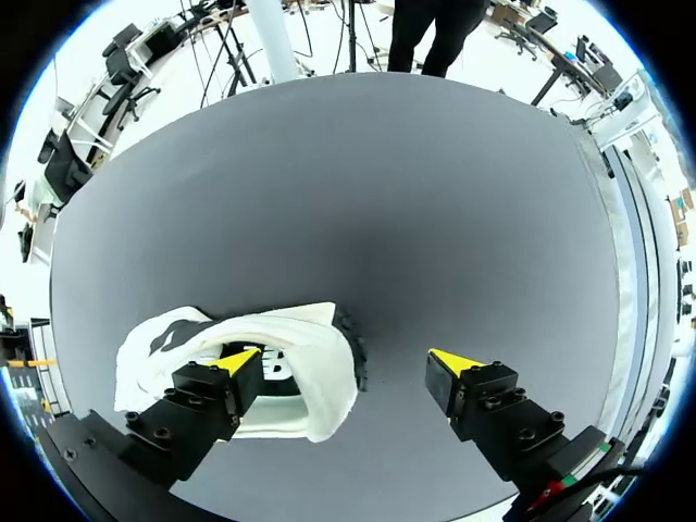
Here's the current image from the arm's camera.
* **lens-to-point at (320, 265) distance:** 21 cm
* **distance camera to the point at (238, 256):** 21 cm
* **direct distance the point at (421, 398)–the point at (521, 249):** 19 cm
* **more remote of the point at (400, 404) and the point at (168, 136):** The point at (168, 136)
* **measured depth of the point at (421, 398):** 19 cm
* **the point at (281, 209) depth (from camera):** 22 cm
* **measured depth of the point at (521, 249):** 20 cm
